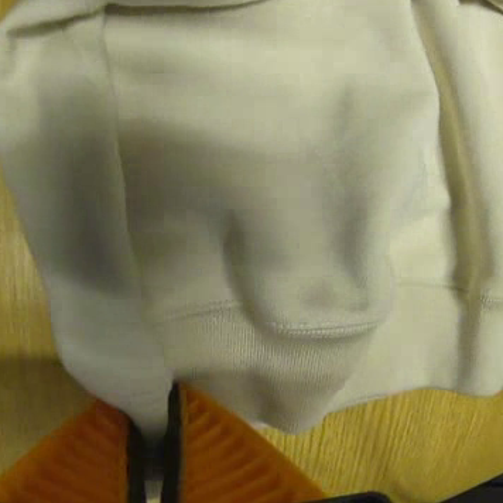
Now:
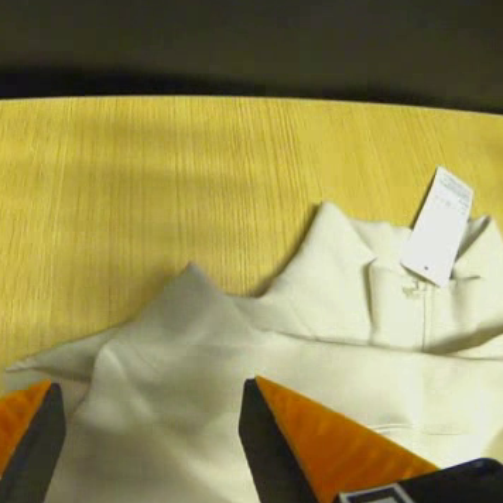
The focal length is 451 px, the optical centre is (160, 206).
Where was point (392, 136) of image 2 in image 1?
hidden
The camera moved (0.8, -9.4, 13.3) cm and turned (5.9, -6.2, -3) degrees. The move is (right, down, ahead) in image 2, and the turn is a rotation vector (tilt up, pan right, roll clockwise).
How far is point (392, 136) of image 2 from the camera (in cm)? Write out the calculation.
In image 1: hidden, so can't triangulate
Estimated depth: about 30.7 cm
